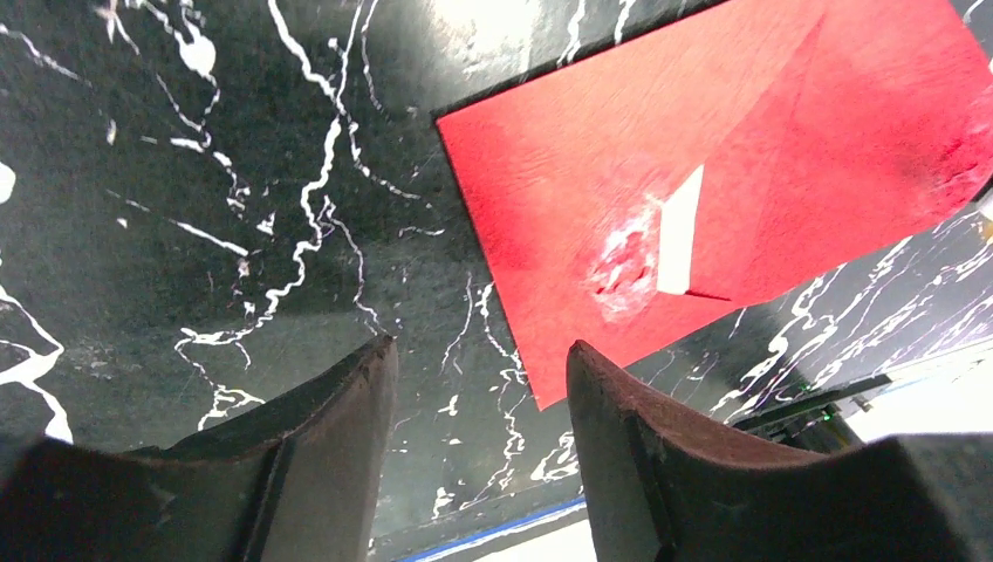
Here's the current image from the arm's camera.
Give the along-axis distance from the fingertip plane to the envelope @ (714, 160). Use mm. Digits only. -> 53
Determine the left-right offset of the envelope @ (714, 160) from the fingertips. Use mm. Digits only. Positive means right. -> +76
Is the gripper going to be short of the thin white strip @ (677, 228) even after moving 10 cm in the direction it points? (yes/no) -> no
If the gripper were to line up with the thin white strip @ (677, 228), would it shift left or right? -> right
